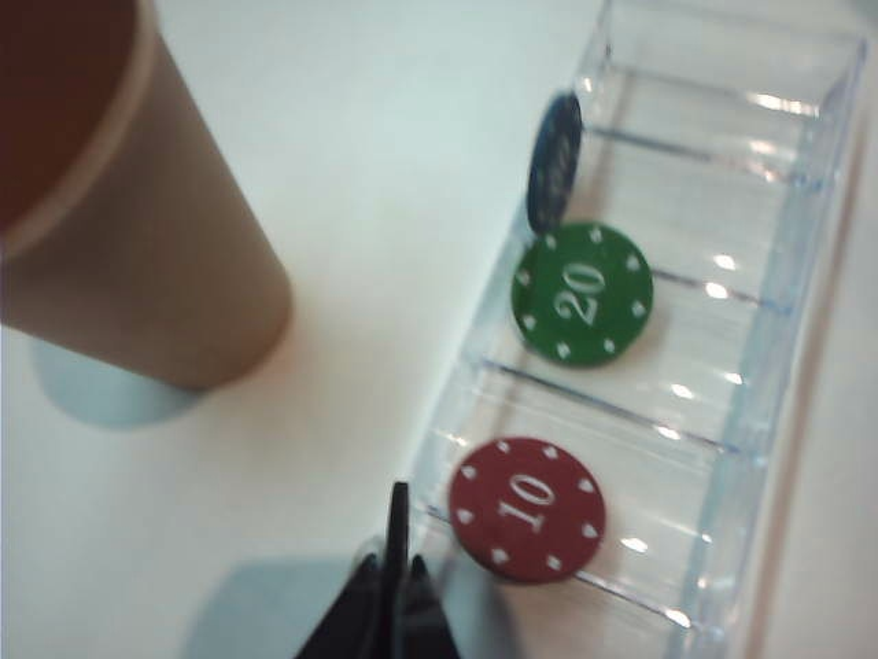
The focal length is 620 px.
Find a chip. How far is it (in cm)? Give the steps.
Location: (526, 504)
Edges: (449, 510), (604, 510)
Apparent span = 604 - 449 = 155 px
True span ≈ 3.7 cm
Distance = focal length × true span / apparent span = 620 × 3.7 / 155 = 14.8 cm
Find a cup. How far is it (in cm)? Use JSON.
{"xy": [141, 267], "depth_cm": 12.8}
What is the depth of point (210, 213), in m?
0.14
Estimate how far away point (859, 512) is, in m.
0.15
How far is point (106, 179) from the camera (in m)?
0.11
